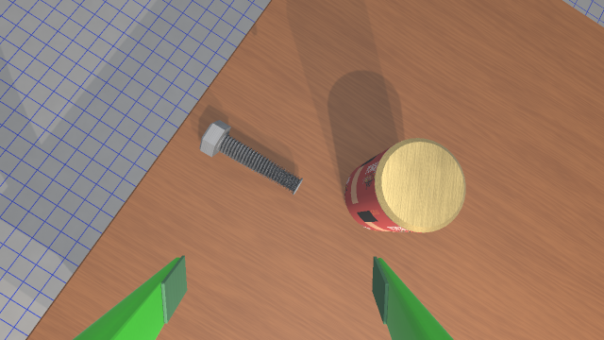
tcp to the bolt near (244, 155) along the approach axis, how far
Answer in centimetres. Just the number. 21.9
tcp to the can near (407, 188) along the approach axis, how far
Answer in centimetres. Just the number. 13.8
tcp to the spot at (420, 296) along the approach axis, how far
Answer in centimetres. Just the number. 21.3
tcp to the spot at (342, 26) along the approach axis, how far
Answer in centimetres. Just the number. 30.4
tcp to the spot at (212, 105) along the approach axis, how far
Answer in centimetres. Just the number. 25.5
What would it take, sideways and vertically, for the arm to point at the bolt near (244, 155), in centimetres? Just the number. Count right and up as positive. (-4.8, 1.2)
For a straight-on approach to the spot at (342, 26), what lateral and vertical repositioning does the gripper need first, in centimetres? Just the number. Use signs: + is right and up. (5.2, 14.5)
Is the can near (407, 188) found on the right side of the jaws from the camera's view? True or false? True
